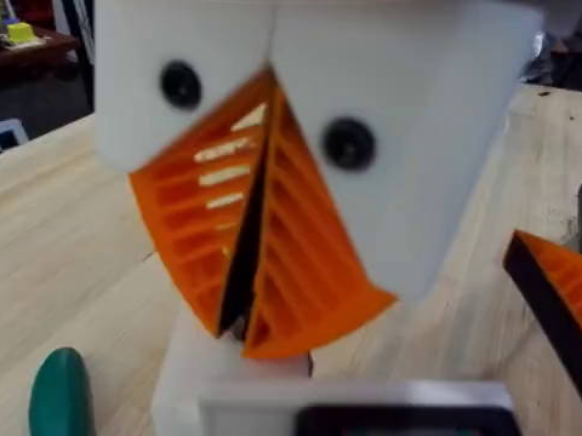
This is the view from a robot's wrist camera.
Measure how far pixel x=212, y=277 and pixel x=232, y=396 are from each other. Report lengths in inches. -> 2.1 inches
Estimate the distance from the camera to pixel x=30, y=270. Report lengths in inches. -> 16.5 inches
What is the Euclidean distance between pixel x=378, y=63 and pixel x=30, y=270? Report lengths in inches. -> 16.9 inches
